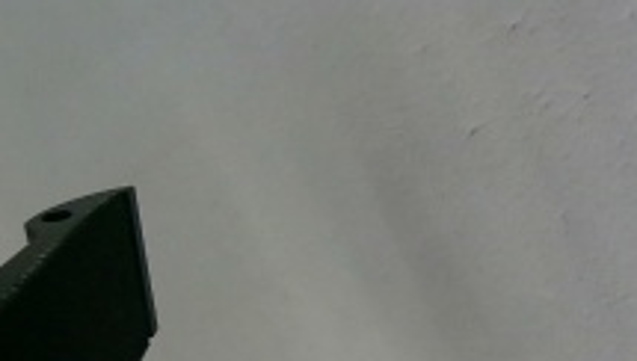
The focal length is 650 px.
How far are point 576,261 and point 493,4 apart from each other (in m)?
0.08

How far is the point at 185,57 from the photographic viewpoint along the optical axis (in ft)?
0.64

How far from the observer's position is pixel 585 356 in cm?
19.6

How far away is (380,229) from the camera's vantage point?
19.6 centimetres

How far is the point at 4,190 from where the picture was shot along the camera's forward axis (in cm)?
20.4

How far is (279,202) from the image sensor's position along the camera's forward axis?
7.78 inches

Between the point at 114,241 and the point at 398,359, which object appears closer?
the point at 114,241

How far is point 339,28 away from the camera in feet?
0.62

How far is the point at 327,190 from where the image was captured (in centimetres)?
19.6

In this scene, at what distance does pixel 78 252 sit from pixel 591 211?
0.506 feet

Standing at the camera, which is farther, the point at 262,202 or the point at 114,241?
the point at 262,202

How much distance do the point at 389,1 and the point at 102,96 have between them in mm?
89

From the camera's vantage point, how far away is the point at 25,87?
20.0cm

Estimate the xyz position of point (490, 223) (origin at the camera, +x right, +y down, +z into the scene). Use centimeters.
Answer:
(5.3, 1.3, 19.3)

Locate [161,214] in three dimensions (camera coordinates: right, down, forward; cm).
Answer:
(-4.7, 1.1, 20.1)

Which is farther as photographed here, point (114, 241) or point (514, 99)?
point (514, 99)

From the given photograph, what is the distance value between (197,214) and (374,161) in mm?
56

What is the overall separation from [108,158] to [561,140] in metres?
0.14

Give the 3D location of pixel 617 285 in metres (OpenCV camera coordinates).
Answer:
(0.094, 0.033, 0.192)

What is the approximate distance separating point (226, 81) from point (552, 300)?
120mm

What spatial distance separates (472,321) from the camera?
7.77 inches
